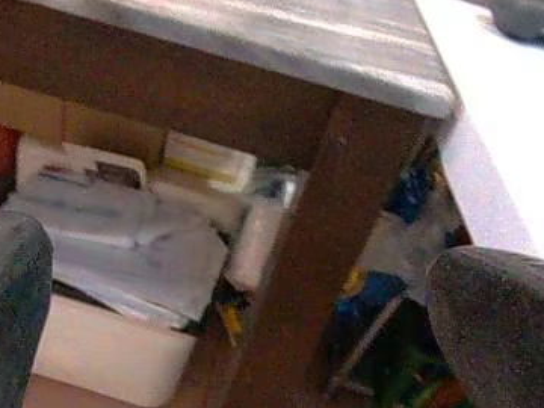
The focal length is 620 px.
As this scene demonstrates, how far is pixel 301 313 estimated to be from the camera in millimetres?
549

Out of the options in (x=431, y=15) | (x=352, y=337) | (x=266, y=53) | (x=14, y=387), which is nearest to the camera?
(x=14, y=387)

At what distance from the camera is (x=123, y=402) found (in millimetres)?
966

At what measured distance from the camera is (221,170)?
105.1cm

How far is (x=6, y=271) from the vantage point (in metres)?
0.08

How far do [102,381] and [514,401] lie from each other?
953 millimetres

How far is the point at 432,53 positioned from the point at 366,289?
17.44 inches

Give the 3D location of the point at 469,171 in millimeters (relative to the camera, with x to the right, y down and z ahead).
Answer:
(113, -19, 371)

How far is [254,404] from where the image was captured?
2.078 feet

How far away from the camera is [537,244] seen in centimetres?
28.2

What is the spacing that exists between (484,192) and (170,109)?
0.21 meters

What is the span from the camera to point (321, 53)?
403mm

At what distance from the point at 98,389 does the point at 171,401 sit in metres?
0.12

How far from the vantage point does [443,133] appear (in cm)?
42.6

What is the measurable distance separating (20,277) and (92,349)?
88.4cm

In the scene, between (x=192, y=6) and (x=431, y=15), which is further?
(x=431, y=15)

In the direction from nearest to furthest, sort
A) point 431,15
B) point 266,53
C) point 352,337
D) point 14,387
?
1. point 14,387
2. point 266,53
3. point 431,15
4. point 352,337

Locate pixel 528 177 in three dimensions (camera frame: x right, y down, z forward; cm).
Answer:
(13.5, -1.4, 34.1)

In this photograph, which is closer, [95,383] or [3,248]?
[3,248]

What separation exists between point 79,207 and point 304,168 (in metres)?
0.55

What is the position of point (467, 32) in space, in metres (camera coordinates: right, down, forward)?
(0.180, -0.159, 0.594)

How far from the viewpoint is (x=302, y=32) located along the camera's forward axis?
0.43 m

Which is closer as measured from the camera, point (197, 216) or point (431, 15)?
point (431, 15)
